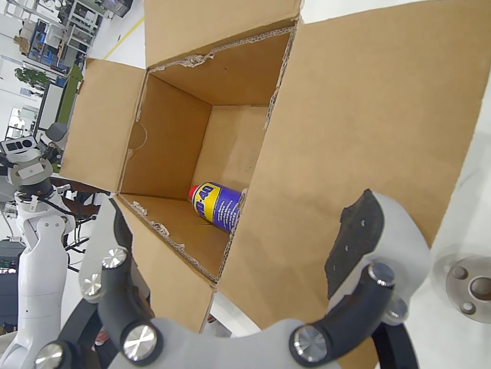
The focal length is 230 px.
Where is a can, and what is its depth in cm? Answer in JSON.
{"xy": [215, 201], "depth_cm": 35.4}
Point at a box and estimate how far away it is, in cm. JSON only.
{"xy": [301, 117], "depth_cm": 16.0}
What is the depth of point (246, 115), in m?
0.422
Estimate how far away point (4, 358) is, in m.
0.405
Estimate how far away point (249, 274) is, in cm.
17.9
